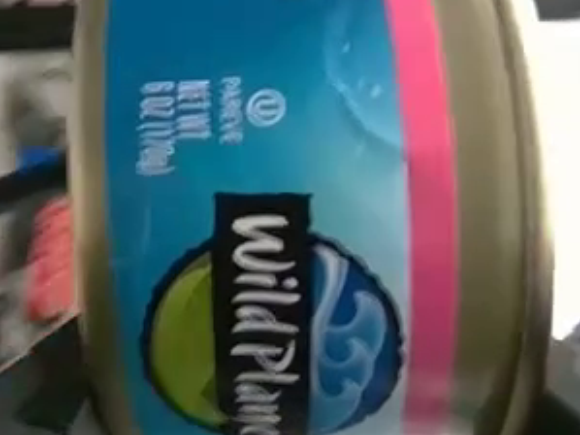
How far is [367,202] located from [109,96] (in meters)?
0.029

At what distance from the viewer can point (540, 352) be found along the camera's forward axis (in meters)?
0.069

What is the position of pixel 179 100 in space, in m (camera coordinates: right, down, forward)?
(-0.012, -0.012, 0.065)

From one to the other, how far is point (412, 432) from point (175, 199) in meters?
0.037

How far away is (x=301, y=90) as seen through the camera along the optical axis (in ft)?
0.213

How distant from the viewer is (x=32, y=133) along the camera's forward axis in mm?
3455

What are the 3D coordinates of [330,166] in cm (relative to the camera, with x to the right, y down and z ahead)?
(0.4, -0.5, 6.4)

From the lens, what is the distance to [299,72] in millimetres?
65

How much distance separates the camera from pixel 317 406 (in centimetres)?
7.0

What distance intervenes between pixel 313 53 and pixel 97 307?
35mm

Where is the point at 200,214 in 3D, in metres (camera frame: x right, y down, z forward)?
(-0.009, 0.000, 0.064)

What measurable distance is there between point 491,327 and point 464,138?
2.0 centimetres

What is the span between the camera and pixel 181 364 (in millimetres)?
67

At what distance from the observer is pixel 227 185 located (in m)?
0.064

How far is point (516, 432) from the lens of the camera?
0.233 ft

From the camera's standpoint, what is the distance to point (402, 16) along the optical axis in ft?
0.218

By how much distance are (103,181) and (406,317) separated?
34 mm

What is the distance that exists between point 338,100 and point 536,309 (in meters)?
0.029
